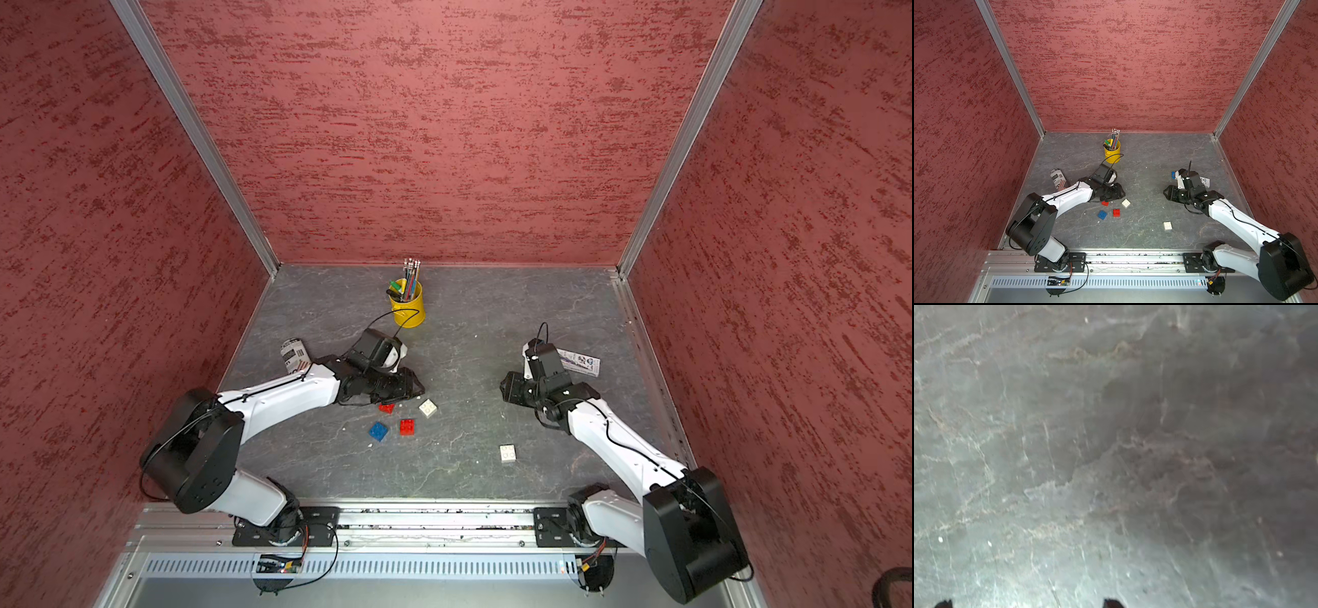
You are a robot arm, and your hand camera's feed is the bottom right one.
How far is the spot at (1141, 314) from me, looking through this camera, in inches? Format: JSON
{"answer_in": 6.7}
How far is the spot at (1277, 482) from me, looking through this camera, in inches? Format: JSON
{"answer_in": 6.3}
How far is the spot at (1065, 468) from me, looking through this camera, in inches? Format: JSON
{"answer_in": 6.8}
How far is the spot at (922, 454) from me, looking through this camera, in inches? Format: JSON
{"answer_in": 7.4}
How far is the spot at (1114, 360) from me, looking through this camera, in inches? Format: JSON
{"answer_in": 6.7}
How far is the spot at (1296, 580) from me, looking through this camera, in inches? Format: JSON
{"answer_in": 6.2}
